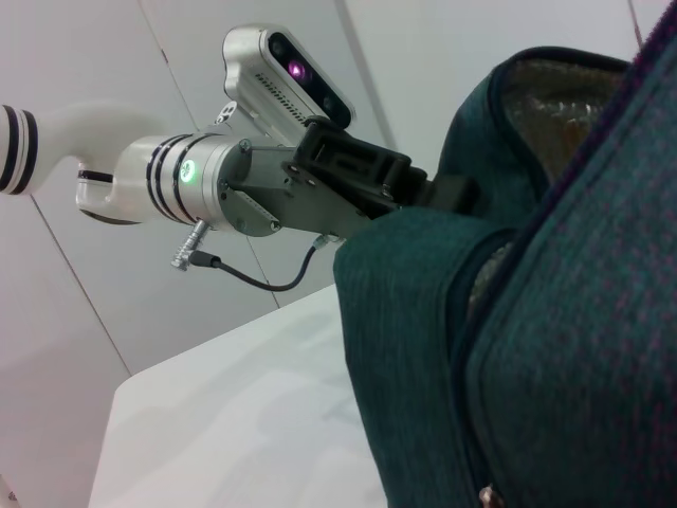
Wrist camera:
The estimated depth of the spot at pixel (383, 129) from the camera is 134.2 centimetres.
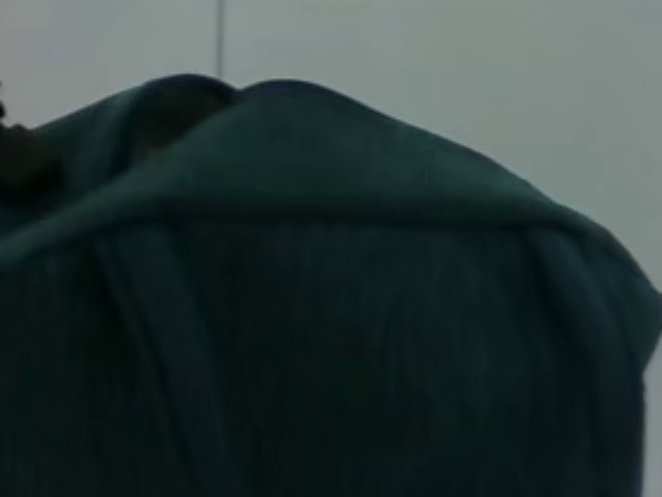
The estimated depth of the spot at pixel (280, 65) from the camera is 70.0 centimetres.
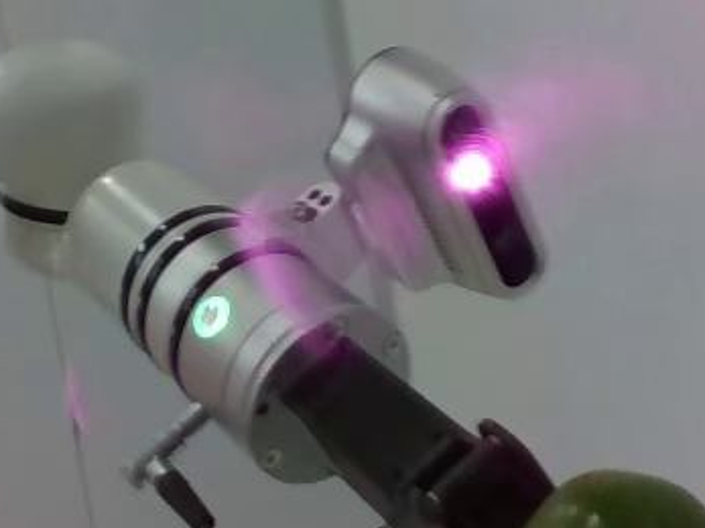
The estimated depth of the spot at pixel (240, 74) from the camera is 117.8 centimetres.
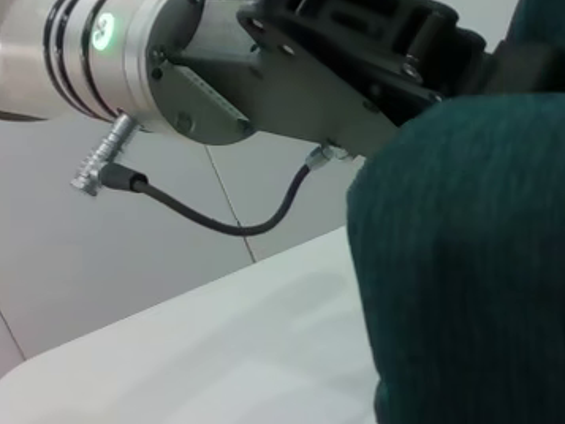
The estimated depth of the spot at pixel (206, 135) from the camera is 29.5 centimetres.
